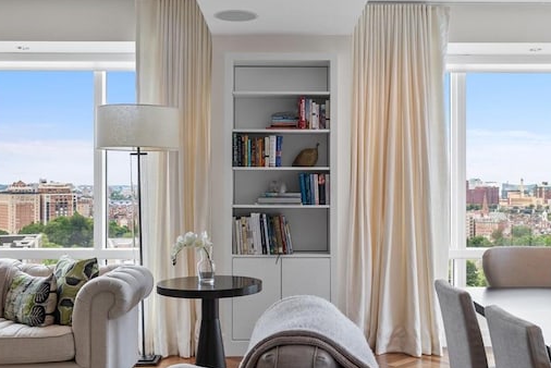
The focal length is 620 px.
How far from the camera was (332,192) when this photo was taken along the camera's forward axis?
464 centimetres

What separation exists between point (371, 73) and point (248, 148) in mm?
1155

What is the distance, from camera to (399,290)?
16.0 feet

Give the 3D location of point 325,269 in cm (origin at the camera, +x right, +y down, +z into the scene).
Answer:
(37, 64, 462)

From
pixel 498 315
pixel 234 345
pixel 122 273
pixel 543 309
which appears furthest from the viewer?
pixel 234 345

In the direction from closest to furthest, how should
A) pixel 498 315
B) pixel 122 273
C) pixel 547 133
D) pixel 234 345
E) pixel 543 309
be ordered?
1. pixel 498 315
2. pixel 543 309
3. pixel 122 273
4. pixel 234 345
5. pixel 547 133

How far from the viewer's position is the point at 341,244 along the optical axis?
485 cm

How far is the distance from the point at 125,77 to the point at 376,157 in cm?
223

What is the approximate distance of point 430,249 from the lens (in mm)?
4813

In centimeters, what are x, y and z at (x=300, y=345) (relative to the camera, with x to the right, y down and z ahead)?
(6, 40, 151)

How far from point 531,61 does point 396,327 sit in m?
2.56

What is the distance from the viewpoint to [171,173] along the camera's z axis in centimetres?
480

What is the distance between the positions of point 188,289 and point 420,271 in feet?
6.69

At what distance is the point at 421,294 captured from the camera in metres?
4.85

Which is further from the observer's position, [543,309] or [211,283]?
[211,283]

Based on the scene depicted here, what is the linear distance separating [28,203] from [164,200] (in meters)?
1.38

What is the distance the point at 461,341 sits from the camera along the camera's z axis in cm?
234

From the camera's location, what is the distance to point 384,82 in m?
4.89

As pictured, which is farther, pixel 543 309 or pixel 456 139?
pixel 456 139

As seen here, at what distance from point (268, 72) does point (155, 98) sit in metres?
0.91

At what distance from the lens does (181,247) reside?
389 centimetres

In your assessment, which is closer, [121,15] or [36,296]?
[36,296]

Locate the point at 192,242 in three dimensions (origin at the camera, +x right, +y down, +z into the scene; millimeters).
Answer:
(-517, 362, 3846)
